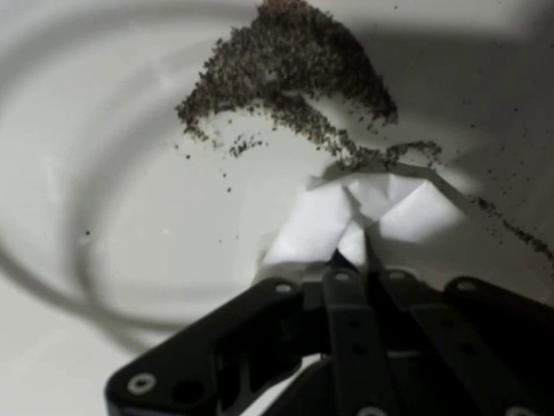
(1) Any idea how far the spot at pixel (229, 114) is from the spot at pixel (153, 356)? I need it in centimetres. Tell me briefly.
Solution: About 8.5 cm, straight-line.
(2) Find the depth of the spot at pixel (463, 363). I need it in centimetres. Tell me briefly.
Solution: It's 8.6 cm away.
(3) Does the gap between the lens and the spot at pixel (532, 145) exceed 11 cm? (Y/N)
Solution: Y
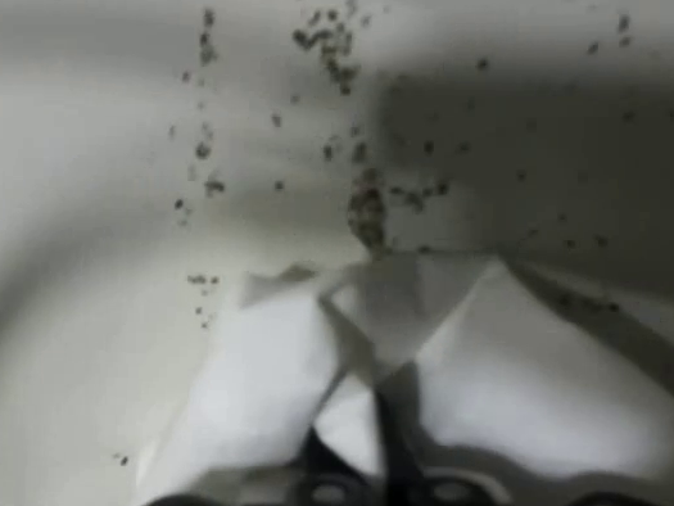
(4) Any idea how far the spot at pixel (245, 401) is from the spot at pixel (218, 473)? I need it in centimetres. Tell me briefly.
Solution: About 1.2 cm, straight-line.
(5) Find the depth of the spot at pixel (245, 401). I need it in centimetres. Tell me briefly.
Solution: It's 13.9 cm away.
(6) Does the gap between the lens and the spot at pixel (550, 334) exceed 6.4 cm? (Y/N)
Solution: Y
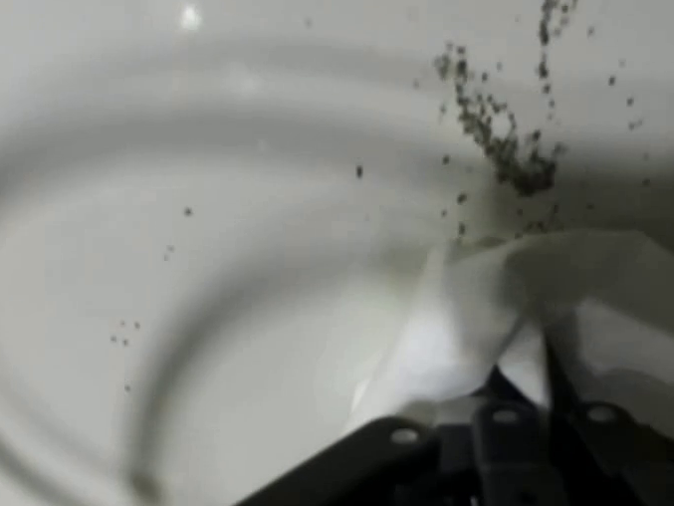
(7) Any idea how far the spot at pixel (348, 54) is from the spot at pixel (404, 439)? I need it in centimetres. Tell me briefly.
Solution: About 6.9 cm, straight-line.
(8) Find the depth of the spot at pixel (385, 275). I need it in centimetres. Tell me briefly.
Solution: It's 15.3 cm away.
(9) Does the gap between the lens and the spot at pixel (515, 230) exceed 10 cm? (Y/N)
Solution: Y
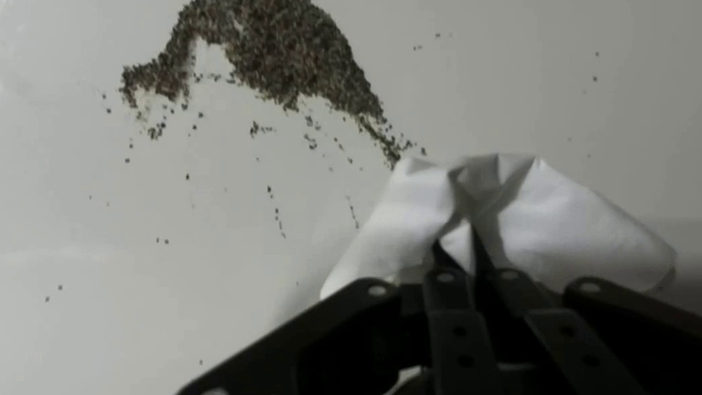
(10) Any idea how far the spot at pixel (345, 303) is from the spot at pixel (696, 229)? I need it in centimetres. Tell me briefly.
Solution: About 18.4 cm, straight-line.
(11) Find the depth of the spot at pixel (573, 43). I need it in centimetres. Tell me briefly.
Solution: It's 19.7 cm away.
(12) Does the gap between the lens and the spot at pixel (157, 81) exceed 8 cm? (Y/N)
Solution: Y
